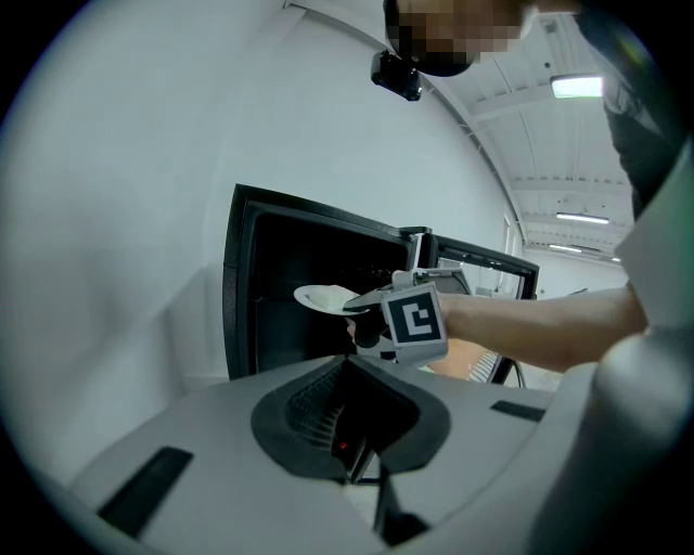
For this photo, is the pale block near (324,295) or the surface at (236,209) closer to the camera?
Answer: The surface at (236,209).
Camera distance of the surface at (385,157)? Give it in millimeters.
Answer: 790 mm.
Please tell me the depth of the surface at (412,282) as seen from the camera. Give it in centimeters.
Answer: 20.3 cm.
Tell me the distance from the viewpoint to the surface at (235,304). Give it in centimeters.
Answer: 21.9 cm.
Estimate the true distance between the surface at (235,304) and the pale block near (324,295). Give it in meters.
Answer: 0.161 m.
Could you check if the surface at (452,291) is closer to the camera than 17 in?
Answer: Yes.
